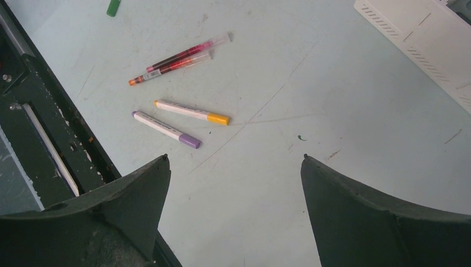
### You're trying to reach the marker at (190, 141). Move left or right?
Left.

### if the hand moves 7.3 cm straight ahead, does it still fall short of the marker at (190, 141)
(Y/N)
Y.

